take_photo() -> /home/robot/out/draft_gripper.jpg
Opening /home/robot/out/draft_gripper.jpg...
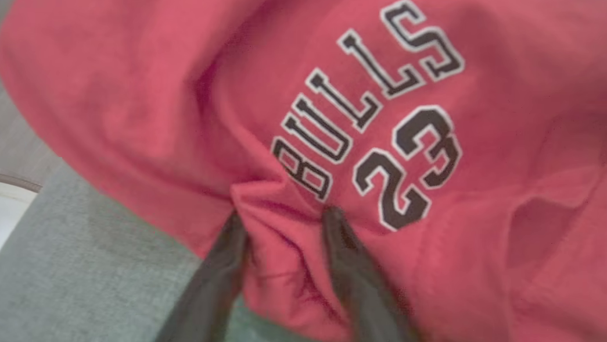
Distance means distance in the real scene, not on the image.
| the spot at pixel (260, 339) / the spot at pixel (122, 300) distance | 0.06 meters |
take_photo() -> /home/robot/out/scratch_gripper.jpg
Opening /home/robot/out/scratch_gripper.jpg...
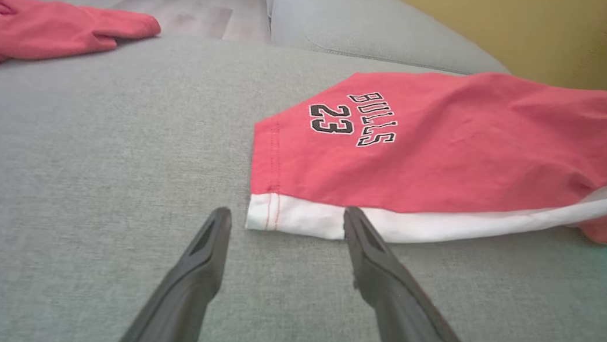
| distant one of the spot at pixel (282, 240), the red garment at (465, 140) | the red garment at (465, 140) |
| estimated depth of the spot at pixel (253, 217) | 0.16 meters |
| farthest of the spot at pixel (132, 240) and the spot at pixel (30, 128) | the spot at pixel (30, 128) |
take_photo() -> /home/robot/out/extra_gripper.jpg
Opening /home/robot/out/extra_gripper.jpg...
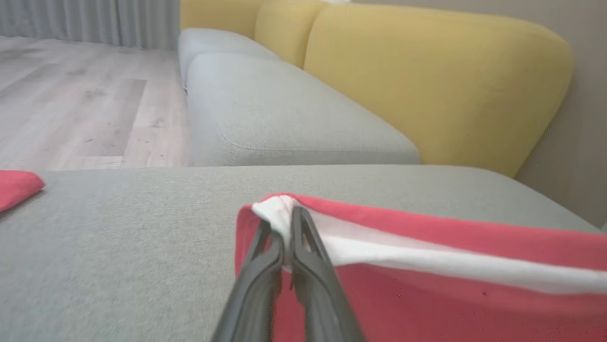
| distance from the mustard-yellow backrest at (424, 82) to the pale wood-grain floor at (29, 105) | 1.81 meters |
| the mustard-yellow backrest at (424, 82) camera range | 0.85 meters |
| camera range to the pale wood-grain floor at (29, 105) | 1.34 meters |
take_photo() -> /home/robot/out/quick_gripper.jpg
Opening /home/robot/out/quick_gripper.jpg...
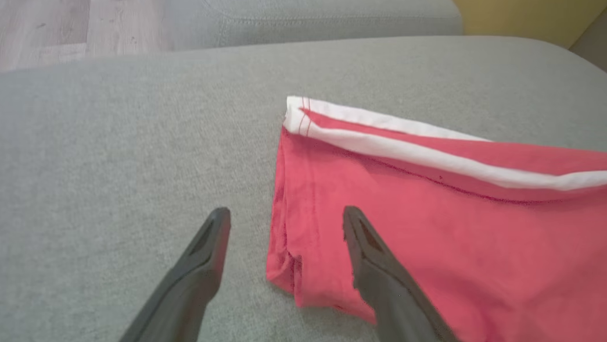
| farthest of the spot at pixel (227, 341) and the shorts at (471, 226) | the shorts at (471, 226) |
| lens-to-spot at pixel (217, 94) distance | 0.24 meters |
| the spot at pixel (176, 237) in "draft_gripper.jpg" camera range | 0.11 meters |
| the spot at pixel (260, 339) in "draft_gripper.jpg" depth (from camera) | 0.09 meters |
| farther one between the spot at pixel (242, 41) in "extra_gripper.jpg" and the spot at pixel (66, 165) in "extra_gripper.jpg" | the spot at pixel (242, 41) in "extra_gripper.jpg" |
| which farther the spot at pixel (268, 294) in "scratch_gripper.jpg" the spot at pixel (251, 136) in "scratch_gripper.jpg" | the spot at pixel (251, 136) in "scratch_gripper.jpg" |
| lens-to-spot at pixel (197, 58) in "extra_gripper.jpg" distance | 1.37 meters |
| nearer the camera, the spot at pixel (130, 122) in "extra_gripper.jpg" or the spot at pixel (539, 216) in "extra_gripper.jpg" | the spot at pixel (539, 216) in "extra_gripper.jpg" |
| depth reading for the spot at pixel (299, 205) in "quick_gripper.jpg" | 0.16 meters |
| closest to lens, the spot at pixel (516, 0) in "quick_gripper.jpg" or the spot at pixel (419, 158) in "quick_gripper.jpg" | the spot at pixel (419, 158) in "quick_gripper.jpg" |
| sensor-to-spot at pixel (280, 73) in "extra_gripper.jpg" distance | 1.18 meters |
